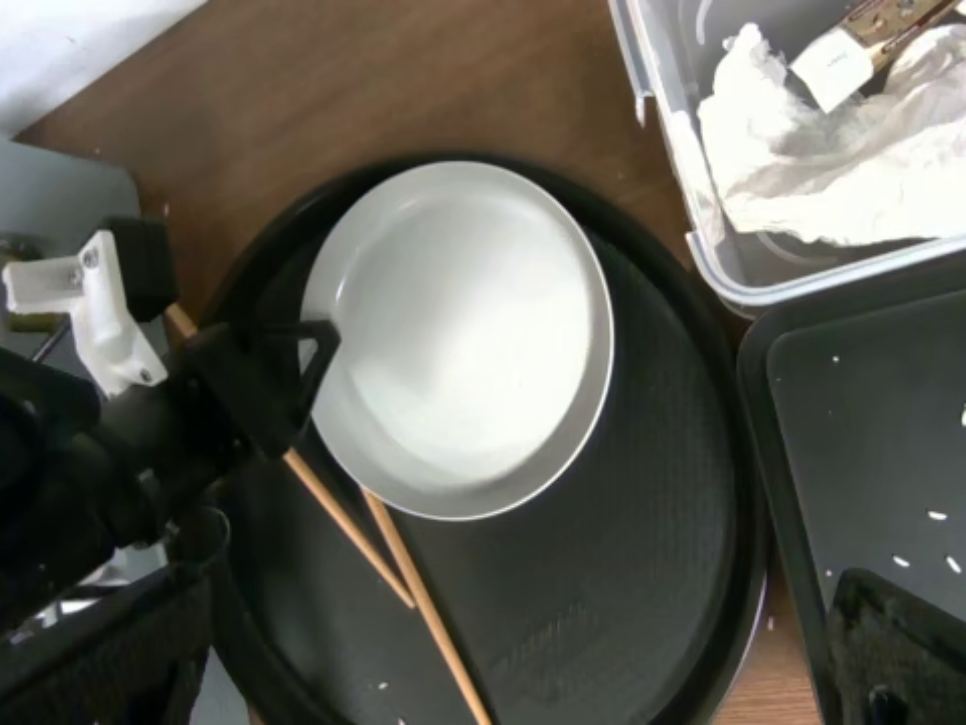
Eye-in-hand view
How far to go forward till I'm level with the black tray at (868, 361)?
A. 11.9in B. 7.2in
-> B
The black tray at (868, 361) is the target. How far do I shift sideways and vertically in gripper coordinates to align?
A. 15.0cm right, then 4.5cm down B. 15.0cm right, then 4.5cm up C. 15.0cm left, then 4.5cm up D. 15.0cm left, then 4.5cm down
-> A
